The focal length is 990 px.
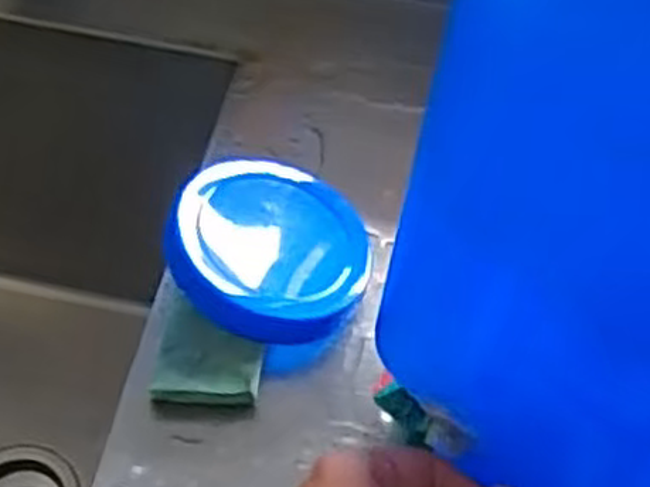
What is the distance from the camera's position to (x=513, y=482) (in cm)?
41.6

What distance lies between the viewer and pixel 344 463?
1.379ft

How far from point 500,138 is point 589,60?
0.039m

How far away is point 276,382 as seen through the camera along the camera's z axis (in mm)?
565

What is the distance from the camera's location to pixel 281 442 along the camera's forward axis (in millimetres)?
546

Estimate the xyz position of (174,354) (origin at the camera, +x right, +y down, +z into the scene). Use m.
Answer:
(-0.083, 0.061, 0.541)

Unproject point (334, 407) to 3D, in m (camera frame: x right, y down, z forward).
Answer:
(0.005, 0.092, 0.558)

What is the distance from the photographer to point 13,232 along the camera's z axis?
1168mm

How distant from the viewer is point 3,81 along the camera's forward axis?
1084 mm

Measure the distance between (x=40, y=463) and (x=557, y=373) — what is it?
2.256 feet

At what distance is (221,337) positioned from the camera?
54.6 centimetres

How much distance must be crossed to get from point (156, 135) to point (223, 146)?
52.3 cm

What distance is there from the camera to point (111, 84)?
112.2cm

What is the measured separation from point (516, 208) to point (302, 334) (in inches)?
11.09

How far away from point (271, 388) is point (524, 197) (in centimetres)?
29.5

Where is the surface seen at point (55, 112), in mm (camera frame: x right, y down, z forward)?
(-309, -150, 1124)

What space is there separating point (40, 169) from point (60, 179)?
26 mm

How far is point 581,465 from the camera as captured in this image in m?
0.364
